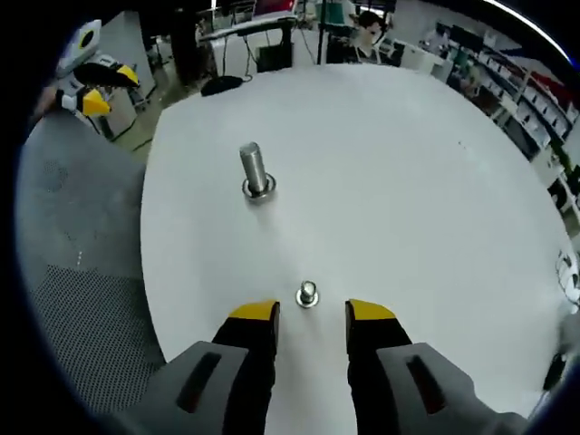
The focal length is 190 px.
lens-to-point (x=289, y=119) distance ... 0.29 m
point (x=173, y=178) to point (x=207, y=143) straight line ... 0.08 m
distant one of point (x=318, y=330), point (x=207, y=143) ... Point (x=207, y=143)
3D dist point (x=318, y=330) to point (x=388, y=72) ... 0.76 m
point (x=412, y=222) observed depth ... 0.19 m
nearer to lens (point (x=173, y=178) / point (x=302, y=70)) ... Point (x=173, y=178)
camera-to-point (x=388, y=72) distance ... 0.49 m
